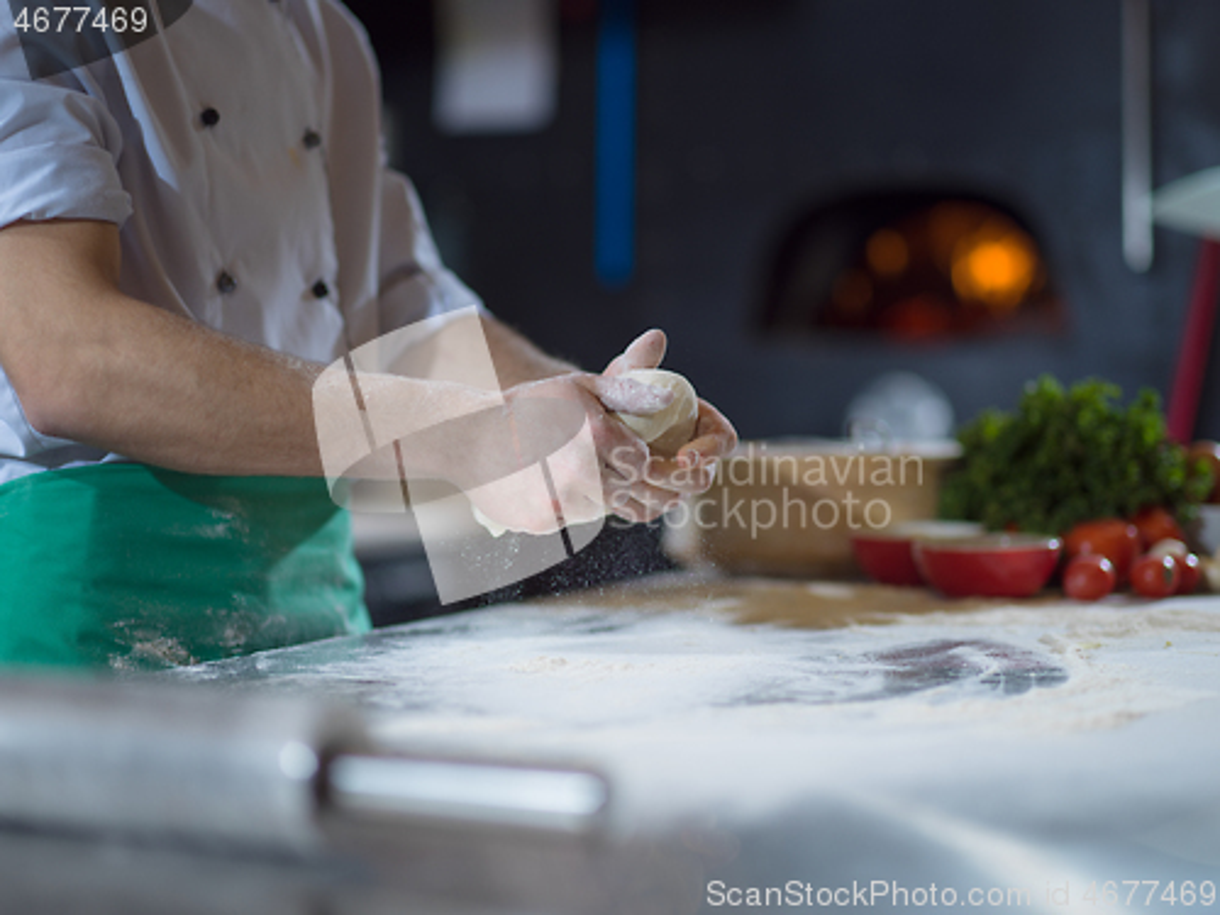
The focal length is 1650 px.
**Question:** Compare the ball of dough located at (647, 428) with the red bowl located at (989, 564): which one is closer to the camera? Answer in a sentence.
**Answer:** The ball of dough sits closer.

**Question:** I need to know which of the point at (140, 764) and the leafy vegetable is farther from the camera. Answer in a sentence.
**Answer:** I'd go with the leafy vegetable.

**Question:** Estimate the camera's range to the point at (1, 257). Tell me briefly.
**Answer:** Depth: 1.13m.

